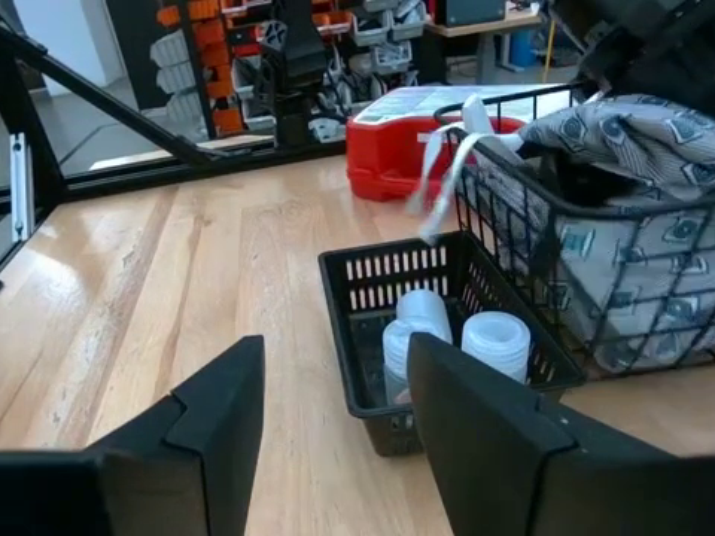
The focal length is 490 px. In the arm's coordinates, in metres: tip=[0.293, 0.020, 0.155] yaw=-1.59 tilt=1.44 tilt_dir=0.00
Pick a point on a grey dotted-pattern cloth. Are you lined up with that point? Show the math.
Grey dotted-pattern cloth: at (691, 157)
Where the gripper would land if it went straight down: below the picture
Offset right in the picture ≈ 0.174 m
Offset up in the picture ≈ 0.135 m
Picture right, in the arm's axes = (cos(yaw), sin(yaw)) = (cos(-1.59), sin(-1.59)) = (-0.019, -1.000)
Picture up, in the arm's axes = (-sin(yaw), cos(yaw)) = (1.000, -0.019)
Move = offset right × picture right + offset up × picture up = 0.174 × (-0.019, -1.000) + 0.135 × (1.000, -0.019) = (0.132, -0.177) m
New position = tip + move = (0.293, 0.020) + (0.132, -0.177) = (0.425, -0.157) m
Distance to move = √(0.132² + (-0.177)²) = 0.221 m
Lined up (within 0.02 m)? 0.221 ≥ 0.02, so no
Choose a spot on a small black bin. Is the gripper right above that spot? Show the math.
Small black bin: at (373, 273)
Where the gripper would land if it went straight down: below the picture
Offset right in the picture ≈ 0.032 m
Offset up in the picture ≈ 0.238 m
Picture right, in the arm's axes = (cos(yaw), sin(yaw)) = (cos(-1.59), sin(-1.59)) = (-0.019, -1.000)
Picture up, in the arm's axes = (-sin(yaw), cos(yaw)) = (1.000, -0.019)
Move = offset right × picture right + offset up × picture up = 0.032 × (-0.019, -1.000) + 0.238 × (1.000, -0.019) = (0.237, -0.037) m
New position = tip + move = (0.293, 0.020) + (0.237, -0.037) = (0.530, -0.017) m
Distance to move = √(0.237² + (-0.037)²) = 0.240 m
Lined up (within 0.02 m)? 0.240 ≥ 0.02, so no
